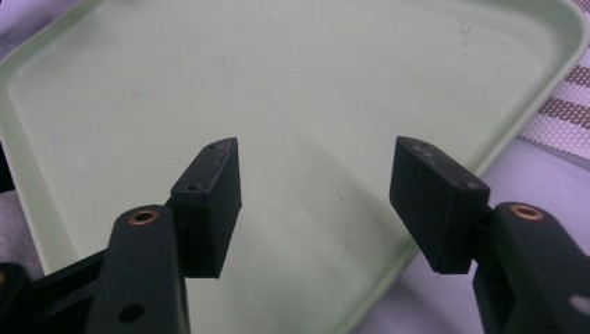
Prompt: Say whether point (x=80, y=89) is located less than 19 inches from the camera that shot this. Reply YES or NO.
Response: YES

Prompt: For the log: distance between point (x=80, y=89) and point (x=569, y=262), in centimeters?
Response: About 30.5 centimeters

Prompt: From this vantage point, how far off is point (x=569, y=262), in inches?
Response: About 2.2 inches

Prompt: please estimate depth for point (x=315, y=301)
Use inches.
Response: About 4.6 inches

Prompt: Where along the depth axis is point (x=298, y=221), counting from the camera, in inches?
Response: About 5.4 inches

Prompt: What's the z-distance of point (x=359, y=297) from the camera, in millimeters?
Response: About 114 millimeters

